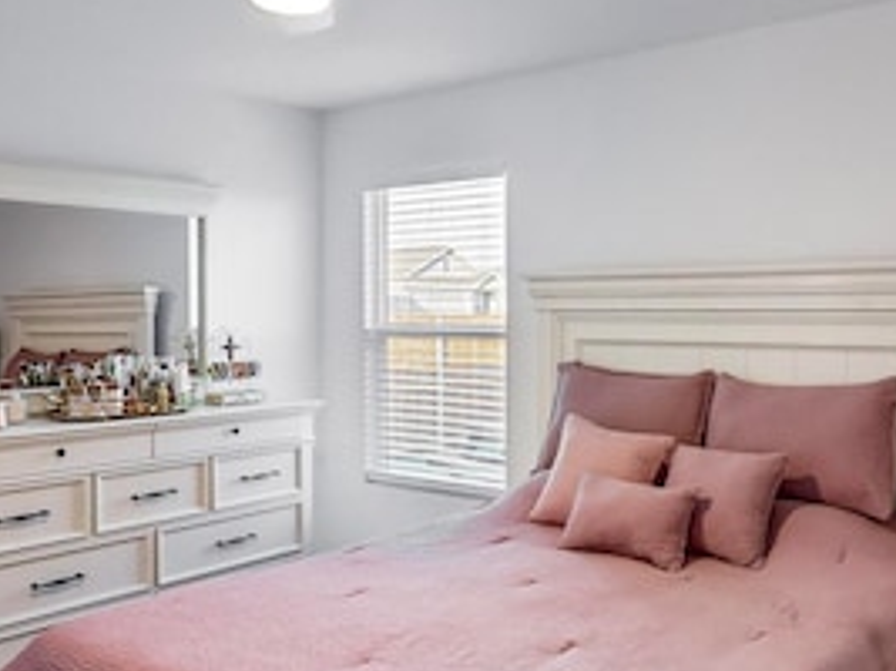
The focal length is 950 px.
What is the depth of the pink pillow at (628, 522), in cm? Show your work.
Endpoints: (570, 507), (690, 533)
Real size ≈ 34.4 cm
Apparent size = √((690 - 570)² + (533 - 507)²) = 123 px
Depth = focal length × real size / apparent size = 950 × 34.4 / 123 = 265.7 cm
